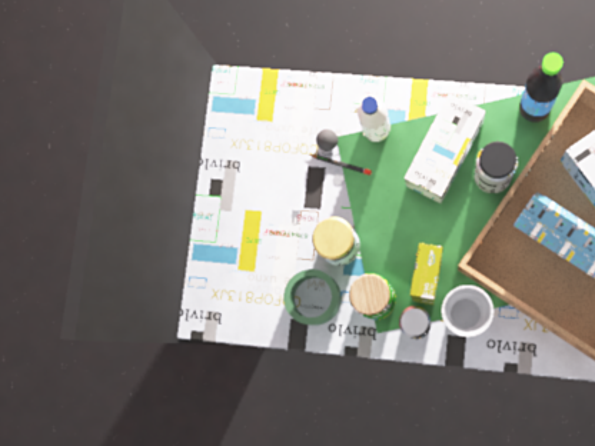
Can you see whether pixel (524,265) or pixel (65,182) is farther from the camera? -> My answer is pixel (65,182).
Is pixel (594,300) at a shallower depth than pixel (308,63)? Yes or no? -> Yes
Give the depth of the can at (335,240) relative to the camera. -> Close to 1.36m.
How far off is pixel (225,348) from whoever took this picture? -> 2.27m or so.
